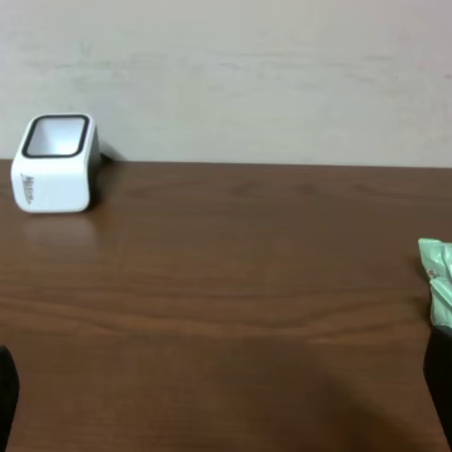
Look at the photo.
[request] Give me the side offset to the white barcode scanner, measured from the fingertips. Measure in millimeters.
[reply] left: 172
[request] If I'm looking through this camera, how far away is the white barcode scanner? Measure in millimeters.
[reply] 454
